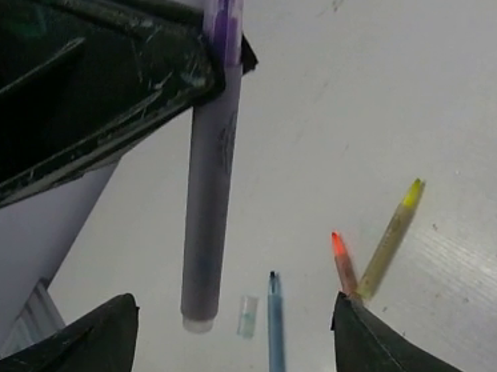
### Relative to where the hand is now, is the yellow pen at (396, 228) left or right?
Right

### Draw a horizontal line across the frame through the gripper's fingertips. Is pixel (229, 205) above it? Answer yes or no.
Yes

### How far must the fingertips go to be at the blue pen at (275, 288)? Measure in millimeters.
Roughly 351 mm

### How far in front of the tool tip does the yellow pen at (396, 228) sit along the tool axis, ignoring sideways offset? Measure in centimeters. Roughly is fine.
Roughly 21 cm

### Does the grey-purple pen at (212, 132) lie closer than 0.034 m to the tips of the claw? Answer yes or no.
No

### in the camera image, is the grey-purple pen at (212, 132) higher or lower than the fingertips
Higher

